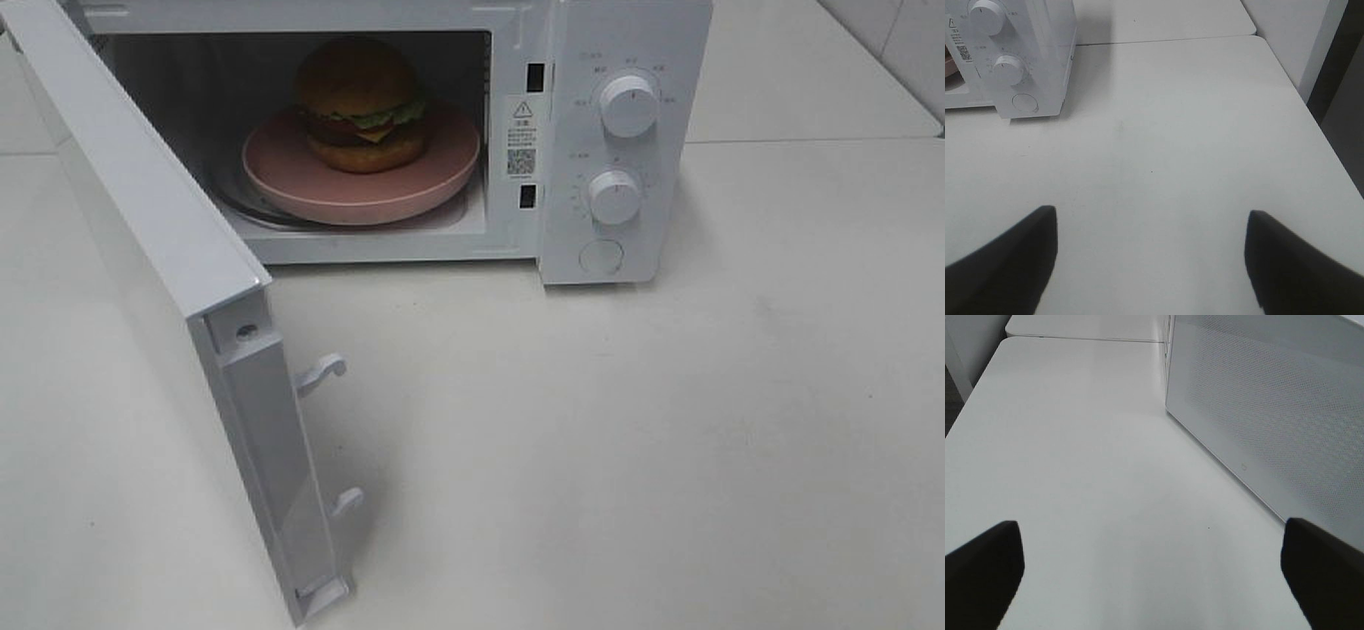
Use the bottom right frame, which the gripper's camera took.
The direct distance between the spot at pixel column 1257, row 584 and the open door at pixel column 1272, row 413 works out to nineteen centimetres.
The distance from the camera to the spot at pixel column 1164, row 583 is thirty-six centimetres.
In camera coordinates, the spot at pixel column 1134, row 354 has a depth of sixty-seven centimetres.
